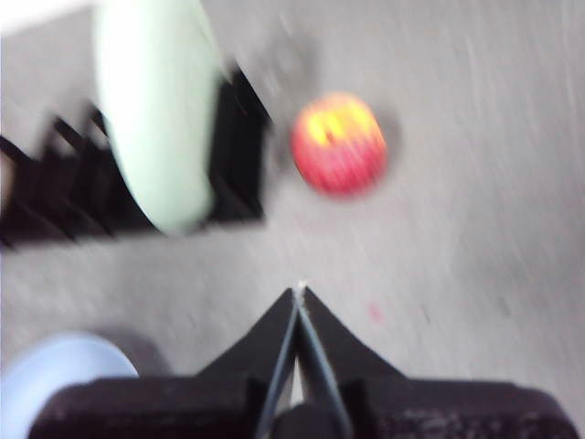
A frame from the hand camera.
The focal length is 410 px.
How is the apple positioned relative to the camera? Give its x, y, z in centimeters, where the axes are x forward, y left, z up.
32.1, -3.1, 5.9
